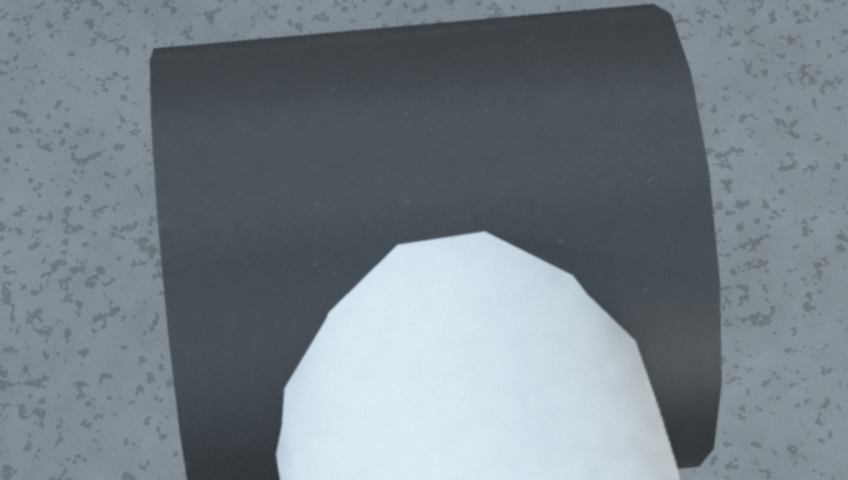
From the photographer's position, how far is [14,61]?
1.13 m

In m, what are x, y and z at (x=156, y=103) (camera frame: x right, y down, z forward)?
(-0.058, -0.030, 0.541)

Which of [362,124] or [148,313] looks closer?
[362,124]

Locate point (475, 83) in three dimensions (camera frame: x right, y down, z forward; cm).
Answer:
(1.1, -3.4, 54.2)

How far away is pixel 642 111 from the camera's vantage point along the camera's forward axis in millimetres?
538

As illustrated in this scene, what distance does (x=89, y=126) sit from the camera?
3.653ft

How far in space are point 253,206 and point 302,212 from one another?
10 millimetres

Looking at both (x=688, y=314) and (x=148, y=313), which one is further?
(x=148, y=313)

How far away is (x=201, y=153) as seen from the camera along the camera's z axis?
0.53 metres

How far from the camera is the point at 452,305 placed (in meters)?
0.51

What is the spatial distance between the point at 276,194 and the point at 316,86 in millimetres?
30

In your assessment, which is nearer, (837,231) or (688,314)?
(688,314)

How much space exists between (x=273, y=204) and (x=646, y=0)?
64.3 centimetres

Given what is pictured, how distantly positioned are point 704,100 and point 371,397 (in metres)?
0.64

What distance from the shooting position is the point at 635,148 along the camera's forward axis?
21.00 inches

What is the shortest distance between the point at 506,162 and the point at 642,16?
55mm

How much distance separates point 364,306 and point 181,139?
0.179 ft

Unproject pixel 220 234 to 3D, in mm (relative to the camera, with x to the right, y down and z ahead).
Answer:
(-43, -1, 525)

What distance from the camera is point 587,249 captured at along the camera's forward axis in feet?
1.74

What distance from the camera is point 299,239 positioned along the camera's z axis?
0.53 m

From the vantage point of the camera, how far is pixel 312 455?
513mm
